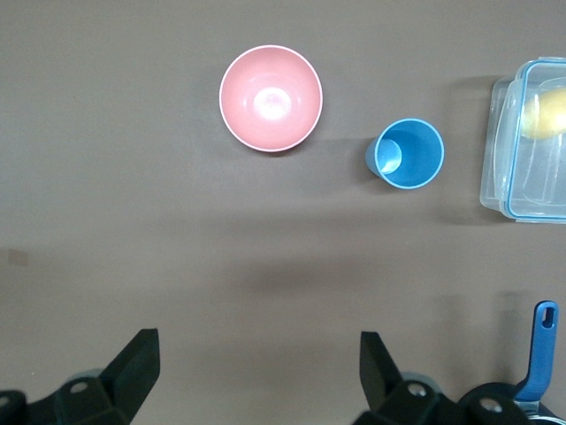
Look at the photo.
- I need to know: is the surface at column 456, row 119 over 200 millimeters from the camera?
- yes
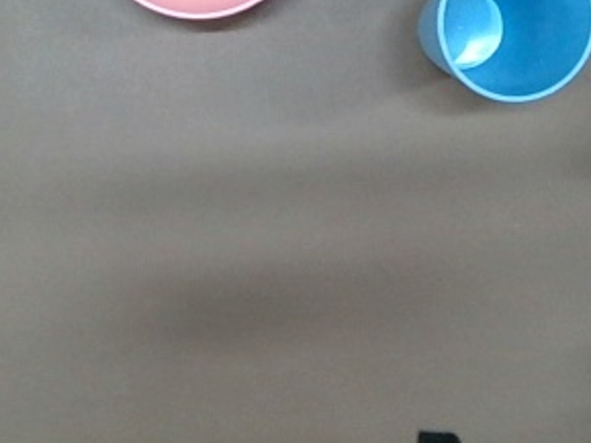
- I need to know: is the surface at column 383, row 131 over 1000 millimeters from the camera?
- no
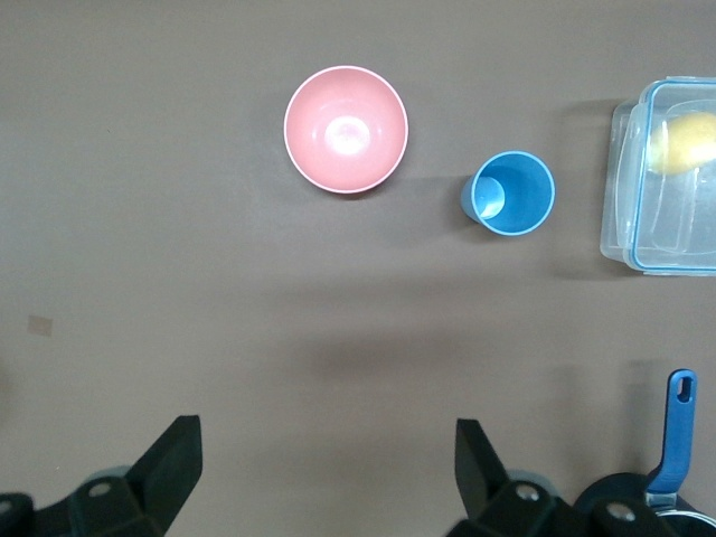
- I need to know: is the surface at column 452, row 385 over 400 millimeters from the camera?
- yes
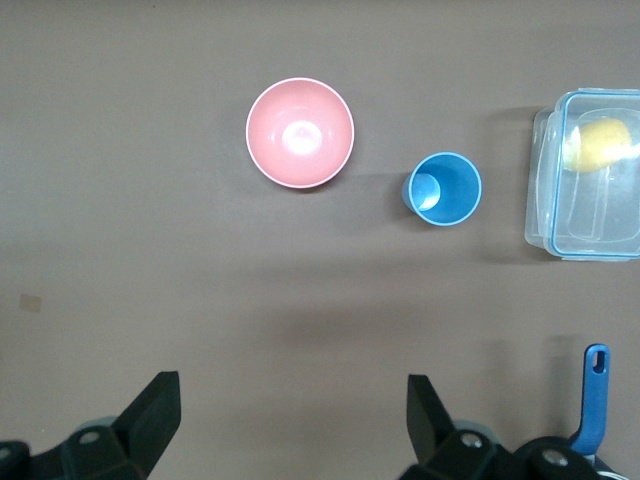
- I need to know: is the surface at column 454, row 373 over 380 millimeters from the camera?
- yes
